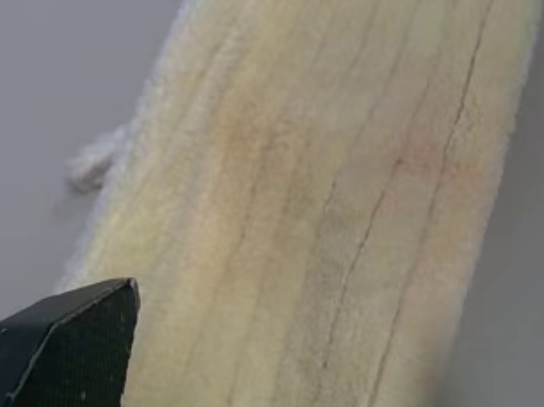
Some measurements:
From where the picture was taken, the surface at [502, 185] is about 168 mm away.
The surface at [274, 388] lies at roughly 139 mm from the camera.
The depth gap between the surface at [258, 345] and the farther surface at [543, 36] is 52 mm.
The image puts the surface at [79, 375] at a depth of 81 mm.
The image puts the surface at [294, 187] at a depth of 165 mm.
The distance from the surface at [8, 395] to the surface at [502, 185] is 132 mm.
A string stretched from the surface at [543, 36] to the surface at [294, 187] would measure 89 mm.
